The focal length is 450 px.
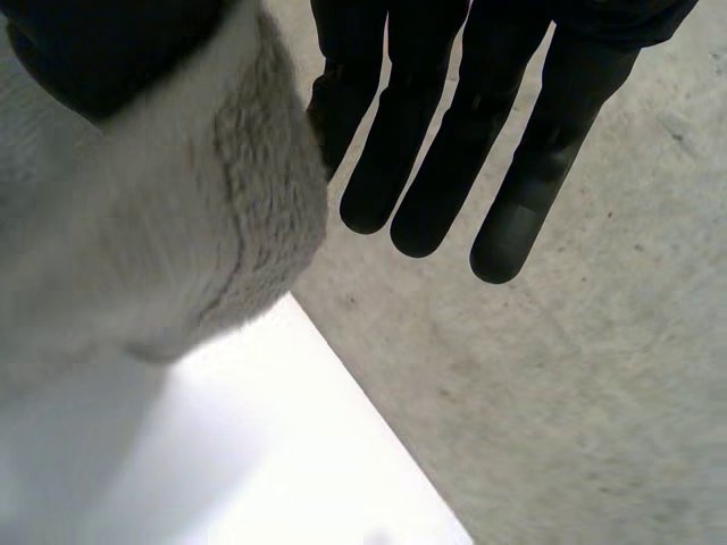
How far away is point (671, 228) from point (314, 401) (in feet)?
1.698

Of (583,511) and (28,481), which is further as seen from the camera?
(583,511)

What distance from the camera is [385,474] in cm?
61.6

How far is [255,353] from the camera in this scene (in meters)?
0.564

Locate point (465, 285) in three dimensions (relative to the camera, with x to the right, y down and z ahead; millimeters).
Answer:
(156, 25, 663)

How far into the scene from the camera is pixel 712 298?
1.851ft

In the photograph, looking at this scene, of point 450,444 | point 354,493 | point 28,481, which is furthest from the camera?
point 450,444

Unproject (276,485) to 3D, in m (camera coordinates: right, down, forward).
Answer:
(-0.083, 0.218, 0.447)

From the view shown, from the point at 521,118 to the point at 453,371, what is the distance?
0.379m

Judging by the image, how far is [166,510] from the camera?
34.3 cm

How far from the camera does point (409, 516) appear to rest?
591mm

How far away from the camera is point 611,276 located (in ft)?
1.967

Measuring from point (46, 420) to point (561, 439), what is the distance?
24.43 inches

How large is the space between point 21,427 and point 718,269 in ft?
2.428

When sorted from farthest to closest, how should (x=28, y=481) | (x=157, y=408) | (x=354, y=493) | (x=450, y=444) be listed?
1. (x=450, y=444)
2. (x=354, y=493)
3. (x=157, y=408)
4. (x=28, y=481)

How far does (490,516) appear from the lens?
26.72 inches

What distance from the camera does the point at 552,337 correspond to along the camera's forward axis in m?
0.630

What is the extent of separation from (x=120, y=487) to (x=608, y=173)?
2.101 feet

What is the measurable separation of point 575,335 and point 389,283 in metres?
0.276

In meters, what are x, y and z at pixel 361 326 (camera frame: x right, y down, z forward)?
(0.004, 0.093, 0.721)

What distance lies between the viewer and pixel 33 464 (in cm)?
29.6

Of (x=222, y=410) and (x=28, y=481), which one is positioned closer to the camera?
(x=28, y=481)

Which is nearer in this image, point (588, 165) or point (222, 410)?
point (222, 410)
